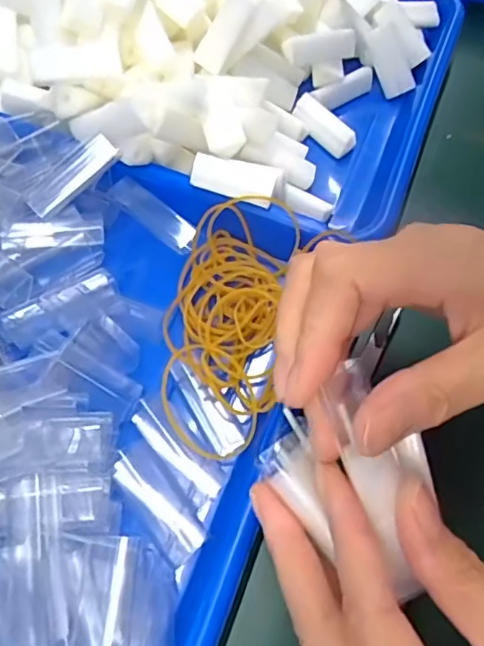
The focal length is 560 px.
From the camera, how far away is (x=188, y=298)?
0.302 m

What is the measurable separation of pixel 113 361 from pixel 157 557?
9.0cm

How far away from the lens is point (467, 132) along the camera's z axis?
0.362 metres

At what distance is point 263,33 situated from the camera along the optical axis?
1.064ft

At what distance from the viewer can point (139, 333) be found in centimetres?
29.5

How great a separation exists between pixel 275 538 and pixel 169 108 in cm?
21.0

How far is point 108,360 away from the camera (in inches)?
11.27

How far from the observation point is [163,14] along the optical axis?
0.304 metres

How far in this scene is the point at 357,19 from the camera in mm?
347

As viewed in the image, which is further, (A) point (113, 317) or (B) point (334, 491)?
(A) point (113, 317)

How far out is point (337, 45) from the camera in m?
0.337

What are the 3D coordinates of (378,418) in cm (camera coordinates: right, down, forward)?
(4.5, 3.0, 18.6)

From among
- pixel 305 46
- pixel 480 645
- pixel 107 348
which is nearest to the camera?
pixel 480 645

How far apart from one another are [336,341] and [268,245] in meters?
0.141

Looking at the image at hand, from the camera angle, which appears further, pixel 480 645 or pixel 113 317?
pixel 113 317

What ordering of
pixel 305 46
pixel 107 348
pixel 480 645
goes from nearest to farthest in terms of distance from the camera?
1. pixel 480 645
2. pixel 107 348
3. pixel 305 46

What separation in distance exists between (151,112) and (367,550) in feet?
0.735

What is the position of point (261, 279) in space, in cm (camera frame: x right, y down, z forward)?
(1.1, -2.4, 30.3)

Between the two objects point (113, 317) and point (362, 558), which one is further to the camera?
point (113, 317)

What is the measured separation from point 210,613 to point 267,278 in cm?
15.3

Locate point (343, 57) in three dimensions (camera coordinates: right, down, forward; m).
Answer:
(0.066, -0.173, 0.343)

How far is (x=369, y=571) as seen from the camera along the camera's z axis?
186mm
